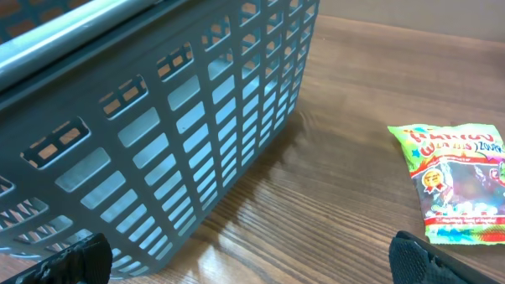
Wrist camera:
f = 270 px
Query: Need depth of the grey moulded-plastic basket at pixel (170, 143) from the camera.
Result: 18.5 centimetres
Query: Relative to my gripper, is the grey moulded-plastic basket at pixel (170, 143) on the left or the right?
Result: left
